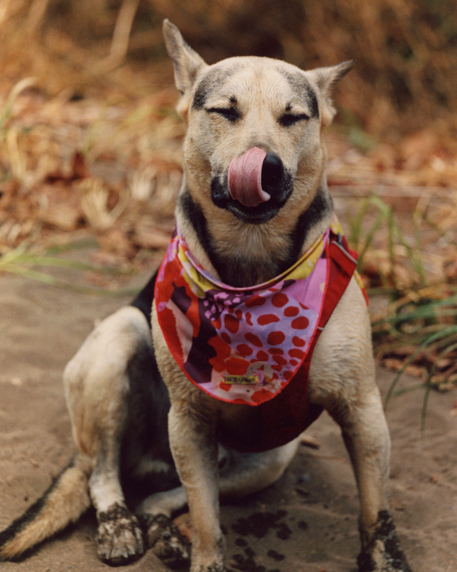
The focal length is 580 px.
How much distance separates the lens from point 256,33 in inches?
381

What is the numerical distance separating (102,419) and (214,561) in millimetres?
837

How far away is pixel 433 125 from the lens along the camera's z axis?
27.3 ft

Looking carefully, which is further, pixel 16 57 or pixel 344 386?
pixel 16 57

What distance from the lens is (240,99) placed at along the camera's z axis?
2268mm

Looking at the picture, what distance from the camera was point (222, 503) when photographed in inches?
119

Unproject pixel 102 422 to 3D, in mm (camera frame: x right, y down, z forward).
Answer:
(-610, 658, 2779)

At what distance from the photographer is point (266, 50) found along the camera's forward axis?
9852mm

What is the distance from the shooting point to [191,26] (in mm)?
9945

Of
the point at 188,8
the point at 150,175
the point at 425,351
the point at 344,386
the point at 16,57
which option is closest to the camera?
the point at 344,386

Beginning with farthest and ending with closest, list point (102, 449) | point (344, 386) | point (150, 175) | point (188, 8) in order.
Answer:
1. point (188, 8)
2. point (150, 175)
3. point (102, 449)
4. point (344, 386)

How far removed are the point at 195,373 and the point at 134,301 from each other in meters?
0.99

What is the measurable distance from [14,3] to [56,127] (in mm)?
2798

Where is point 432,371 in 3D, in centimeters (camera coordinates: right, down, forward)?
(111, 47, 313)

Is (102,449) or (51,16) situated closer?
(102,449)

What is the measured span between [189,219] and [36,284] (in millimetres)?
2546

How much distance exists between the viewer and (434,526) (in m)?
2.67

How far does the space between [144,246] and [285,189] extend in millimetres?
3571

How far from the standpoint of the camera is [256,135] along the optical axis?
2154 mm

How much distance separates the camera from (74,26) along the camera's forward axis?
1080 centimetres

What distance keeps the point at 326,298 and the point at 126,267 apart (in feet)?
10.4

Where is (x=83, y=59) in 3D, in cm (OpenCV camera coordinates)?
(-250, -390, 995)

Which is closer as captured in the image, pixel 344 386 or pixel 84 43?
pixel 344 386
